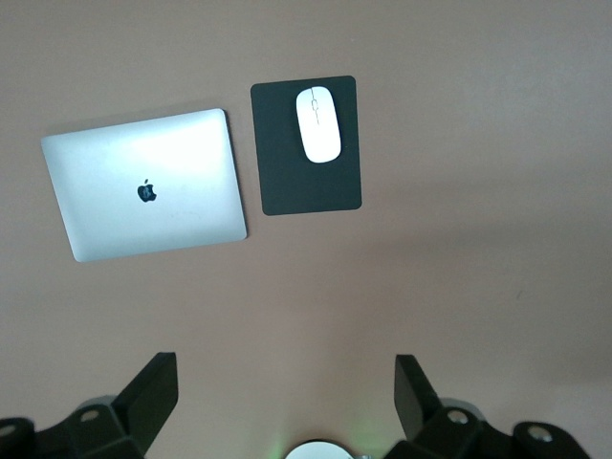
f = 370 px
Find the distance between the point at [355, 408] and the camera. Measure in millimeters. It's 694 mm away.
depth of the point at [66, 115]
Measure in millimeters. Estimated at 590 mm.
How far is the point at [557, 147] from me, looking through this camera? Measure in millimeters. That's 590 mm.
